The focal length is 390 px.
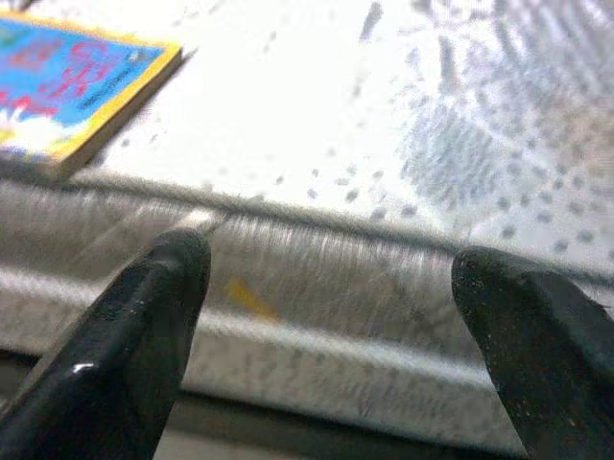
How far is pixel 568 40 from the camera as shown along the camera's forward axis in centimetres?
37.3

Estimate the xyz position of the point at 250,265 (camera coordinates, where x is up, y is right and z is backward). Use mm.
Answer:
(-16, -28, -191)

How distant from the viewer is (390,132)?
0.803 ft

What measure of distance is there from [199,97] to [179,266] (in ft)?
0.684

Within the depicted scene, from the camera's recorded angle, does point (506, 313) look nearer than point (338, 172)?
Yes

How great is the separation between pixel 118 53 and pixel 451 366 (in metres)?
0.297

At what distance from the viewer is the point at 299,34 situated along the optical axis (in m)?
0.330

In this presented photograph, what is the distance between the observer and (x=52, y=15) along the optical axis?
1.062 feet

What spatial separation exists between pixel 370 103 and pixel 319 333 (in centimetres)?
16.0

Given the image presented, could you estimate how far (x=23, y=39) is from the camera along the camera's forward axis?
0.269 m

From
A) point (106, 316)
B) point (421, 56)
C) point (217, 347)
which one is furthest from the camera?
point (421, 56)

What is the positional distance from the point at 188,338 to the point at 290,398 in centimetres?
20.3

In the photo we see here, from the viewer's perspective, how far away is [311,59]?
30.1cm

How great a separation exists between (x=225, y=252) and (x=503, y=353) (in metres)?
0.139

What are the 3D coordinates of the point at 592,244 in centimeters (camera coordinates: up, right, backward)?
(-0.6, 14.6, -19.6)

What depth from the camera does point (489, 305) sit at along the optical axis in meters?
0.084

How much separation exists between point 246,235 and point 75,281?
0.104 meters

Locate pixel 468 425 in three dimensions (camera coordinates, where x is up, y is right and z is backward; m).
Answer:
(-0.124, 0.104, -0.248)

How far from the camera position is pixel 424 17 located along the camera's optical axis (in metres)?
0.378

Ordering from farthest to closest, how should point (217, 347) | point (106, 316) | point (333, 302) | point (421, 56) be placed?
point (421, 56), point (217, 347), point (333, 302), point (106, 316)

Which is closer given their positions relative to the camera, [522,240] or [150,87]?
[522,240]

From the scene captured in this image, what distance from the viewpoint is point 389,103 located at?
26.7 centimetres
